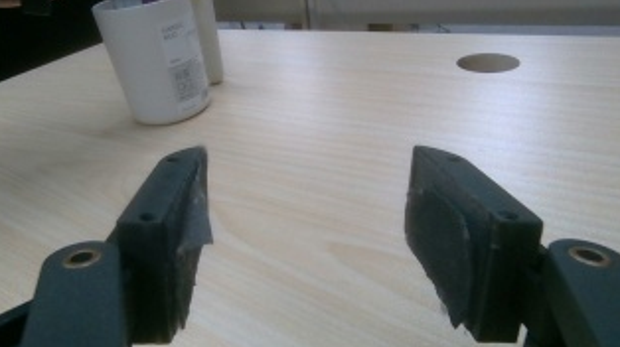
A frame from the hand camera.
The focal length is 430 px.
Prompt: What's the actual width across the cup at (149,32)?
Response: Close to 6.8 centimetres.

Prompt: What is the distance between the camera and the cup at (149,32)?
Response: It's about 31.3 centimetres away.

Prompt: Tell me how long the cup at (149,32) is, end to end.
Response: Maybe 9.5 centimetres.

